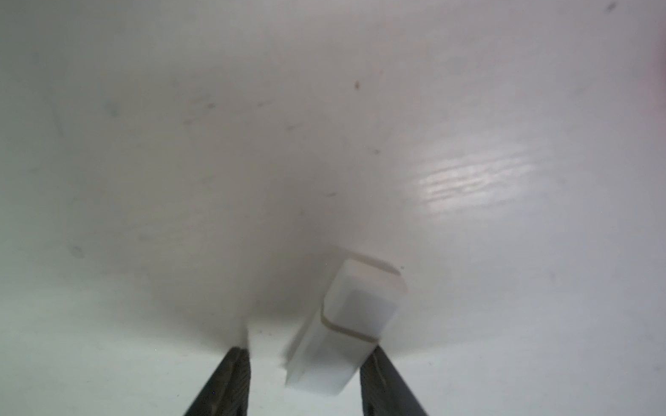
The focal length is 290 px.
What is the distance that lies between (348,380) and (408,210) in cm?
6.1

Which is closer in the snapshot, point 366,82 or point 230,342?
point 366,82

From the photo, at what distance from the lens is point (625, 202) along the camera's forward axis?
0.07 metres

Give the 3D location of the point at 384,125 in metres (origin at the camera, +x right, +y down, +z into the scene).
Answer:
(0.010, -0.016, 0.059)

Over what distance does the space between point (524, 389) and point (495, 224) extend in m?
0.07

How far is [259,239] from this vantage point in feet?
0.25

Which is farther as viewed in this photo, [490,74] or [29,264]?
[29,264]

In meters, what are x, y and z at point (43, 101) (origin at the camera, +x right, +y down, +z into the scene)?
(-0.064, -0.022, 0.057)

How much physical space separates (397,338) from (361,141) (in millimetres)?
63

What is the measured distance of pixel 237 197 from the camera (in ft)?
0.23

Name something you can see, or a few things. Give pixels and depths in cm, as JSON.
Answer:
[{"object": "white block", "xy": [344, 326], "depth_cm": 8.5}, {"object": "table", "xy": [168, 123], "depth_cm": 5.9}]

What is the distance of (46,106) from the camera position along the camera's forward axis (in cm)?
5.7

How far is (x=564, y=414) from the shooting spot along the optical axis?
0.11m

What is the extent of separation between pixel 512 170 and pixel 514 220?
0.01 m

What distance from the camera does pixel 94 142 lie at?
0.201ft

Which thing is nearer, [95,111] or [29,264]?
[95,111]

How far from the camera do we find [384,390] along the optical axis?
0.07m

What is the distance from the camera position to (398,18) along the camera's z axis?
5.0 cm
